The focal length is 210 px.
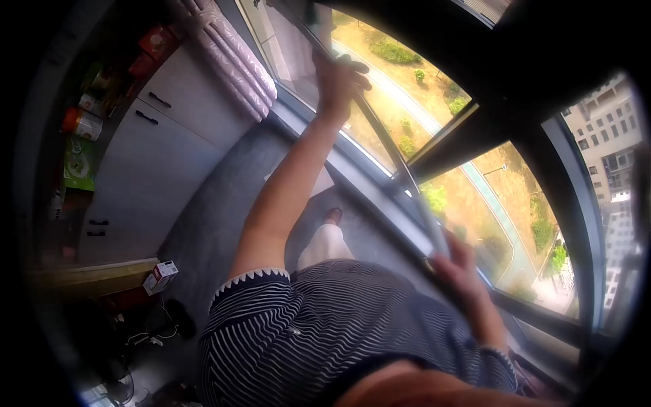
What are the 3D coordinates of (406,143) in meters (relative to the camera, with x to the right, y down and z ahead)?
(3.849, -2.637, 9.654)

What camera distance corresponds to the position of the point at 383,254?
1224mm

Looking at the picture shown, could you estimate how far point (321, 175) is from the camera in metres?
0.97

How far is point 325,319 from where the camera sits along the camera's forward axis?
0.19 m

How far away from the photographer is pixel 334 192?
1.21 meters

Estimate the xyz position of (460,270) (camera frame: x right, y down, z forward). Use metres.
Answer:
(0.194, 0.110, 0.250)

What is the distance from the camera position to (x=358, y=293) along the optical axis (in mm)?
243

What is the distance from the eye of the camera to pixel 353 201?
122.2 cm

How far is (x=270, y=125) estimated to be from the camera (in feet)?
4.37

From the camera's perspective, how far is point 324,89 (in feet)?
0.85

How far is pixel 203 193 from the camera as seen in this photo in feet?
4.15

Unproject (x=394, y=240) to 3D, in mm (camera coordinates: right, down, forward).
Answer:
(399, 273, 1221)
